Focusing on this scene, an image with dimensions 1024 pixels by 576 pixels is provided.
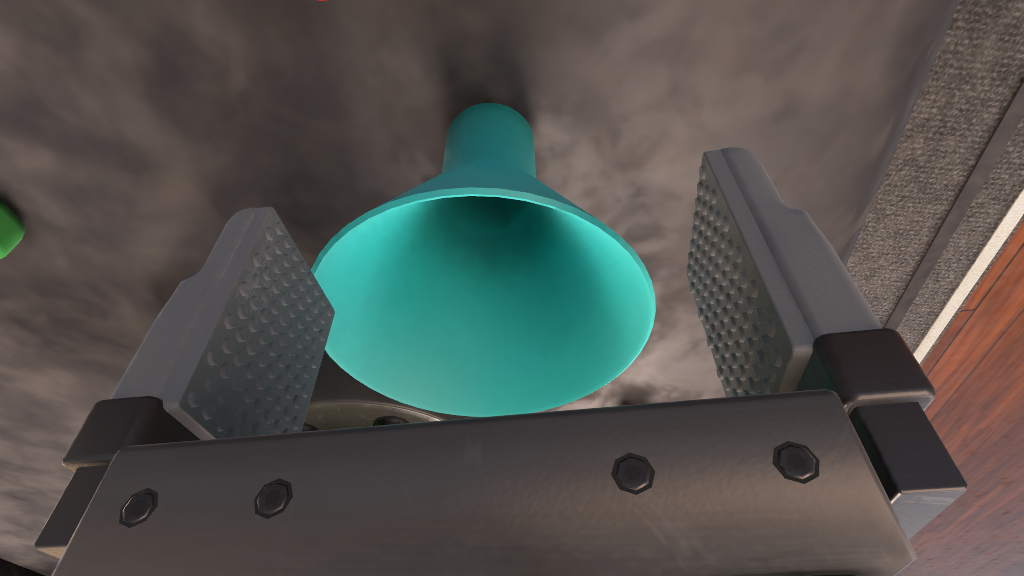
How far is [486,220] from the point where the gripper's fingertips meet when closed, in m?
0.118

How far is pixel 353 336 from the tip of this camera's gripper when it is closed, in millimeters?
88

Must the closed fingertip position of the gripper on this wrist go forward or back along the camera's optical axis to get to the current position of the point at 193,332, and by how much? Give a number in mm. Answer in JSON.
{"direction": "back", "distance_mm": 34}

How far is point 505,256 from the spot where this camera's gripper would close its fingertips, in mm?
105

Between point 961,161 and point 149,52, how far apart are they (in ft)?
4.922

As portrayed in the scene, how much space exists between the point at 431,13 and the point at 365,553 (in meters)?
0.211

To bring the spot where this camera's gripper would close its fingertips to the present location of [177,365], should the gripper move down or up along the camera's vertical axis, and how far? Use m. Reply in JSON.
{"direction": "down", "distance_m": 0.025}

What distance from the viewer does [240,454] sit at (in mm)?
70

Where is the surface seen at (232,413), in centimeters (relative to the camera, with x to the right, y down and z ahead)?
(-5.2, 2.3, 10.0)

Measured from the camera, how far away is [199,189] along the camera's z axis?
0.910ft

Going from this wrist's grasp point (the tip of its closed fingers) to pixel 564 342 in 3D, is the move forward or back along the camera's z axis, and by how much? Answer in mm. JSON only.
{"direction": "forward", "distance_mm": 85}

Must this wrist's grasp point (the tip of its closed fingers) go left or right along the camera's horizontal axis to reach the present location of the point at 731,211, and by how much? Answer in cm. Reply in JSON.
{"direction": "right", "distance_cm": 4.5}

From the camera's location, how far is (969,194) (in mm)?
1233

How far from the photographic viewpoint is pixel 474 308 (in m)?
0.230

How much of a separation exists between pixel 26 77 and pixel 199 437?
24.1 centimetres

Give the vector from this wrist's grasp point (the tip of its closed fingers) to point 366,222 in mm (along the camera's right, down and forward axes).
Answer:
(-35, -7, 15)

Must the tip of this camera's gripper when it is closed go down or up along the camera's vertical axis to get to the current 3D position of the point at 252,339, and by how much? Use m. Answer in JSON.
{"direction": "down", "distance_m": 0.022}

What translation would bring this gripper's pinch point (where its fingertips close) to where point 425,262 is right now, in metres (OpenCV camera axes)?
(-0.031, 0.001, 0.091)

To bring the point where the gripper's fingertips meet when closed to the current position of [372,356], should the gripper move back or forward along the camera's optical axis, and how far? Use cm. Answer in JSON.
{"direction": "forward", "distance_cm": 7.2}

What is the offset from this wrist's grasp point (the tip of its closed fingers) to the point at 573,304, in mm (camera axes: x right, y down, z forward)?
(29, 18, 82)
